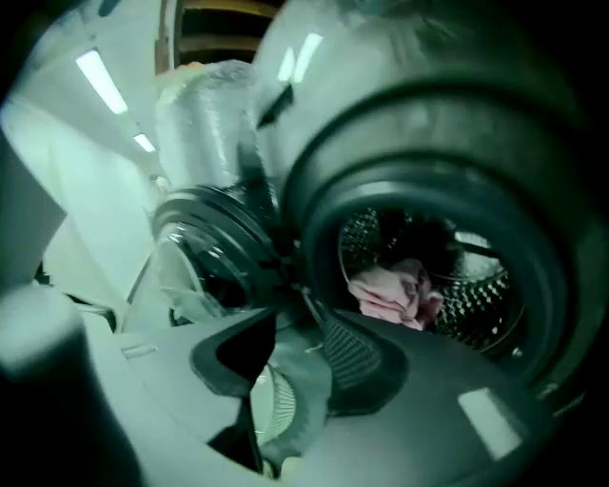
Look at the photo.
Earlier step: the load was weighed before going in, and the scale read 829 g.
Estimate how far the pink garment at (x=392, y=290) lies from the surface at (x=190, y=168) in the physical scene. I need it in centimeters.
62.8
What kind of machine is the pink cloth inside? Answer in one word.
Washer
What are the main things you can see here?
Washing machines, pink cloth, gripper, ceiling lights
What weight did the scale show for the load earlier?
The scale showed 829 g.
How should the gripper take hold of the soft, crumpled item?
Pinch a raised fold gently
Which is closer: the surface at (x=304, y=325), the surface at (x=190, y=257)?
surface at (x=190, y=257)
